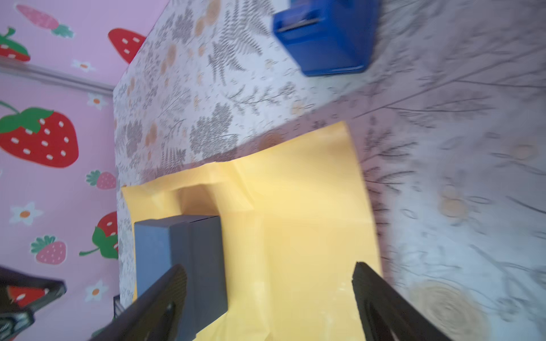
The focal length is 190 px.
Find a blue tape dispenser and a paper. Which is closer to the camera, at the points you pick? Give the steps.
Blue tape dispenser: pixel (325, 31), depth ≈ 12.0 cm
Paper: pixel (287, 195), depth ≈ 20.3 cm
Comparison: 12.0 < 20.3
Closer to the camera: blue tape dispenser
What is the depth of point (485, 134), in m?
0.116
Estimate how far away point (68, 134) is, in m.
0.660
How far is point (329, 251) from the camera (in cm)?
17.8
